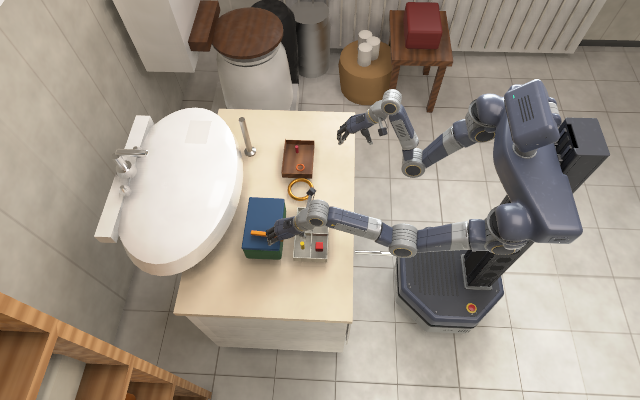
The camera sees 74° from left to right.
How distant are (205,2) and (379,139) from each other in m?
1.326

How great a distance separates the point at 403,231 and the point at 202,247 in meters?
0.715

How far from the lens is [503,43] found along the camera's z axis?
305.6 cm

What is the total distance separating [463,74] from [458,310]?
1.863 meters

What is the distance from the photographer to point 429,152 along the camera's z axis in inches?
62.80

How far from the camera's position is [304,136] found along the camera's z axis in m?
1.948

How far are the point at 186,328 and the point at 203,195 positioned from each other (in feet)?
3.191

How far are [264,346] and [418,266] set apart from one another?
2.787 feet

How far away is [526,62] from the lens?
10.416ft

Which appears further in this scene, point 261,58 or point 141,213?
point 261,58

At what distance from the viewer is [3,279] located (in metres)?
1.454

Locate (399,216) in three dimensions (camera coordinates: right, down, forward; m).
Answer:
(0.474, 0.098, 2.545)

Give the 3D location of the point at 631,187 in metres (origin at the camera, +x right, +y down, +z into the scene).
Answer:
(1.911, -0.077, 2.620)

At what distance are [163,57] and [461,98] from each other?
1973mm

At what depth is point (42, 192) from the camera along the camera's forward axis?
1.631m

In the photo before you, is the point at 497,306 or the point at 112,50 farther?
the point at 497,306

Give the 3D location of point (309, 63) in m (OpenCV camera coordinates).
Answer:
(-0.074, -0.960, 3.005)

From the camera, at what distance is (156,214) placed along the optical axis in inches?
61.51

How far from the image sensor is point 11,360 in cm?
84.3

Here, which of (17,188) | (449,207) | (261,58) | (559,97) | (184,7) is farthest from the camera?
(559,97)

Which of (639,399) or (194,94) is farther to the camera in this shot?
(194,94)

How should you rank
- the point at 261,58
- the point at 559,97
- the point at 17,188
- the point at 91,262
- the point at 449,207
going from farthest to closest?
the point at 559,97
the point at 449,207
the point at 261,58
the point at 91,262
the point at 17,188

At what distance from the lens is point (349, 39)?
3093 mm
